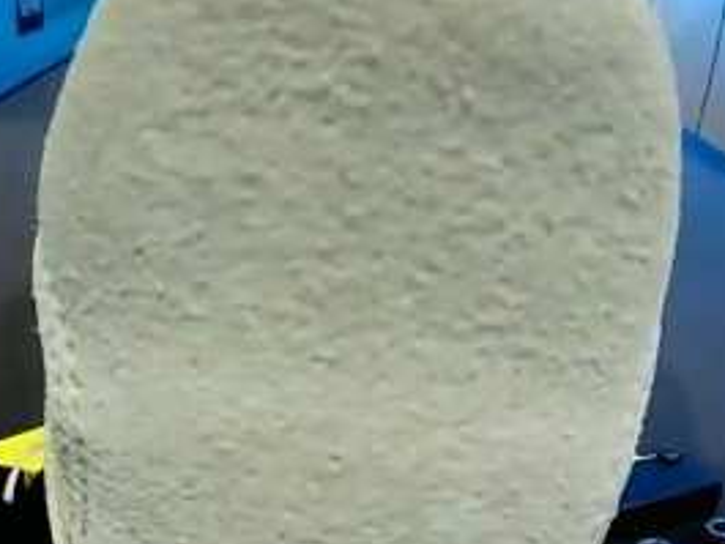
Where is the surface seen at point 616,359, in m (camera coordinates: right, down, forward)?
(0.023, 0.008, 0.048)

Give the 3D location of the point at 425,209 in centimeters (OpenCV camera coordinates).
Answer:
(0.4, -0.4, 4.1)

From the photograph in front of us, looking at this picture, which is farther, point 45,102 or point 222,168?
point 45,102

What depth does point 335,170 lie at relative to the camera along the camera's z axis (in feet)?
0.130

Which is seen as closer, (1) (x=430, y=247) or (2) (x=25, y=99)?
(1) (x=430, y=247)

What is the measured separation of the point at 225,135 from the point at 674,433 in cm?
17.6

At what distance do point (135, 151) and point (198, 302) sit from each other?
13 millimetres

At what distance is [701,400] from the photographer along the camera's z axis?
0.176 meters

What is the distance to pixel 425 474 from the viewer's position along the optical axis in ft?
0.154

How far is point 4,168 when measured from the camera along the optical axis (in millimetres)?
267

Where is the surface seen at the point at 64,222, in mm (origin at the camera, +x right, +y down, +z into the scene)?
(-25, -4, 44)

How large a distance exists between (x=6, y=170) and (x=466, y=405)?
0.302 metres

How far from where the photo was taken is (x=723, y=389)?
181mm

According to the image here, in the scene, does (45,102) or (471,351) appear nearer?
(471,351)

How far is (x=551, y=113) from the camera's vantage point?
3.9cm

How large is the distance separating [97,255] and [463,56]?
32 mm

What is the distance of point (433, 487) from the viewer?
0.047m

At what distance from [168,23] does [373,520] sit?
4.4cm

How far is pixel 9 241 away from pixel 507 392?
0.741 ft

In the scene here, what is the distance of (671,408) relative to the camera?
172 mm

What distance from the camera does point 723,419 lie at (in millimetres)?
168
